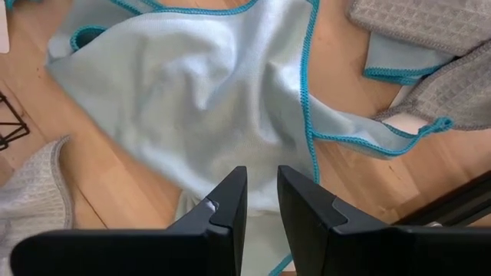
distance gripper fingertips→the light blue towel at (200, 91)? 0.106 metres.
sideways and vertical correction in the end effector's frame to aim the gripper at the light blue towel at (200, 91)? 0.044 metres left, then 0.021 metres up.
